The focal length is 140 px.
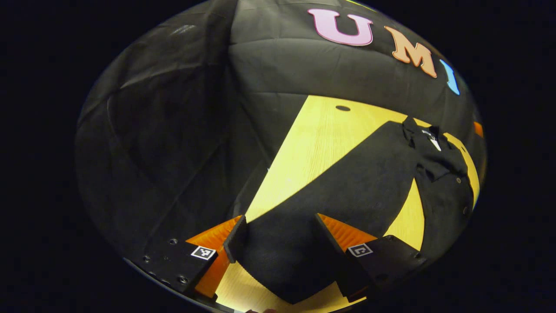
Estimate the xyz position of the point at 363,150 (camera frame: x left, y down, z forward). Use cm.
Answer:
(-15.6, -1.6, 21.5)

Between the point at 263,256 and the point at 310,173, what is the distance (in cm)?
13.4

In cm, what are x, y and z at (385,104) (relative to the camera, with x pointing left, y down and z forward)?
(-51.2, -29.3, 45.7)

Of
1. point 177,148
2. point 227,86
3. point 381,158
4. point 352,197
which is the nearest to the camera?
point 352,197

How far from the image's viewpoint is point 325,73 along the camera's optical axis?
0.464 metres

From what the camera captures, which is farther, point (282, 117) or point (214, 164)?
point (282, 117)

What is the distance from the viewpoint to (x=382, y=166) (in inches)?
7.05

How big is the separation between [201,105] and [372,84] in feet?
2.320

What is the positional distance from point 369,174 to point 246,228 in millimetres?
184

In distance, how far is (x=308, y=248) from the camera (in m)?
0.104

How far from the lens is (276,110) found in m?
0.669

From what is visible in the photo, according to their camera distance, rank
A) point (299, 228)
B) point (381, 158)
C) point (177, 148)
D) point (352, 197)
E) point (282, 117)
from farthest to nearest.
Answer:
1. point (282, 117)
2. point (177, 148)
3. point (381, 158)
4. point (352, 197)
5. point (299, 228)

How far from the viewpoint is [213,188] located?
0.487 meters

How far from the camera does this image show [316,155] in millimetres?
211

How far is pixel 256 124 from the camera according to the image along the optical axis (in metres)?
0.763

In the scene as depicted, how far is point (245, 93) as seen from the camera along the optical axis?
635 mm

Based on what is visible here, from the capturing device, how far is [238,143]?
71.0 centimetres

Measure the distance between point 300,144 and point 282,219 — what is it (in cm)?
14.9

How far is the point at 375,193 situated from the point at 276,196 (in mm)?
132

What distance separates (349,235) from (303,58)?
0.667 metres

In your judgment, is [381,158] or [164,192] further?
[164,192]

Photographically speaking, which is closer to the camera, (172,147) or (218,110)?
(172,147)

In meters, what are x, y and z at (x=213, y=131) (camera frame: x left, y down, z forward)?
(0.249, -0.119, 0.480)
